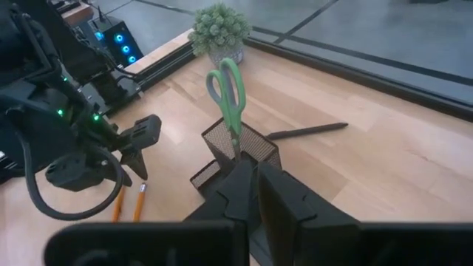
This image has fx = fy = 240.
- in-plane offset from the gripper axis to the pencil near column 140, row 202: left by 177 mm, down by 206 mm
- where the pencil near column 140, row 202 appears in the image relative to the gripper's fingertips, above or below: below
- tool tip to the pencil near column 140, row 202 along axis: 248 mm
